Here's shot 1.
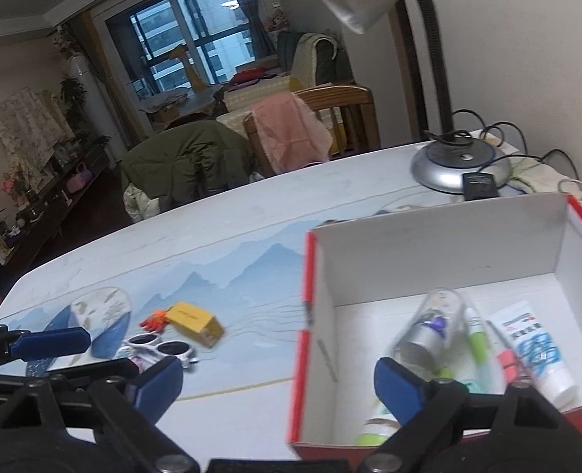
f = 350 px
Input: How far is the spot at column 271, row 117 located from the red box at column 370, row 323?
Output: Roughly 947 millimeters
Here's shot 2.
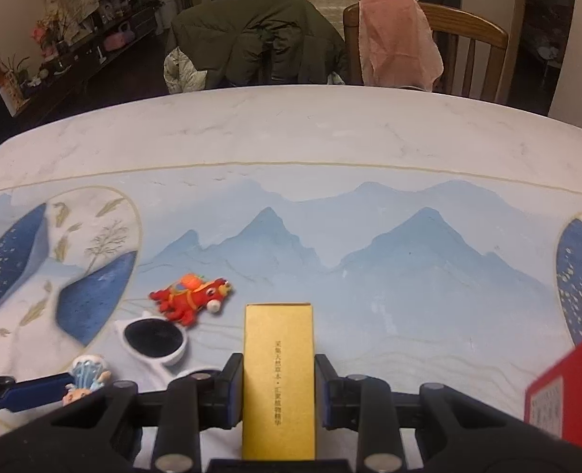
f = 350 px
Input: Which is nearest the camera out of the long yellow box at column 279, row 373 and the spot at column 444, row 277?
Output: The long yellow box at column 279, row 373
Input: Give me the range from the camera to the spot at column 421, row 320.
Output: Roughly 219 millimeters
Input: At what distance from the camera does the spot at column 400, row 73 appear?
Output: Roughly 880 millimeters
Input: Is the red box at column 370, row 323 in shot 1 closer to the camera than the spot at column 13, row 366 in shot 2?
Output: No
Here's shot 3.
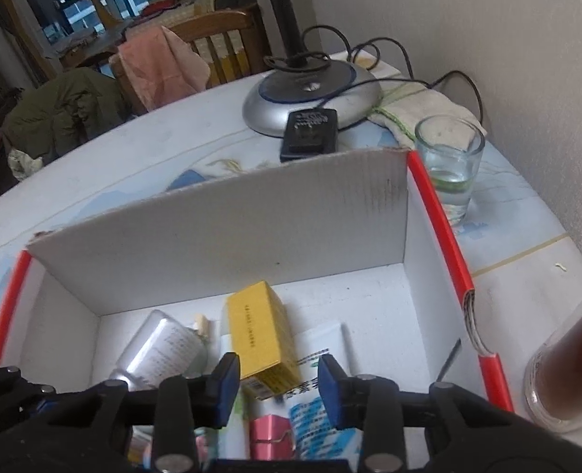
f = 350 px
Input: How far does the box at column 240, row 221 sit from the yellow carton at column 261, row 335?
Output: Roughly 72 millimeters
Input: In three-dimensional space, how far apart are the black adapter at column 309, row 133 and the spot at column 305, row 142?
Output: Roughly 20 millimeters
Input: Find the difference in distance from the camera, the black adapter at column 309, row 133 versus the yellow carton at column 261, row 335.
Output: Roughly 131 millimeters
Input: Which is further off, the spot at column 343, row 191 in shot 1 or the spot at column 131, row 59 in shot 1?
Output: The spot at column 131, row 59 in shot 1
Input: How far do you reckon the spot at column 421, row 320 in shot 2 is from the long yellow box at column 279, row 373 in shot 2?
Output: Roughly 130 millimeters
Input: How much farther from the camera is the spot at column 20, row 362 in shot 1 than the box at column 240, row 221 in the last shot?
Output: 258 millimeters
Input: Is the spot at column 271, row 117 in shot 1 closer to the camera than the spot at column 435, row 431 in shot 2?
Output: No
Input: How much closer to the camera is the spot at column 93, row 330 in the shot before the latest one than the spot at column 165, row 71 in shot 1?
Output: 4115 millimeters
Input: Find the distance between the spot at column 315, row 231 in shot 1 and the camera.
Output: Roughly 339 millimeters
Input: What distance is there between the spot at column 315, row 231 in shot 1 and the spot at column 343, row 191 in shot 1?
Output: Roughly 279 millimeters
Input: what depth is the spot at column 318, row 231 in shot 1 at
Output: Roughly 338 millimeters
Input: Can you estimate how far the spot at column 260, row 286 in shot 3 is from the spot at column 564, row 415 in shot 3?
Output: Roughly 217 millimeters
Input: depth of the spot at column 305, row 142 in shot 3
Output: Roughly 319 millimeters
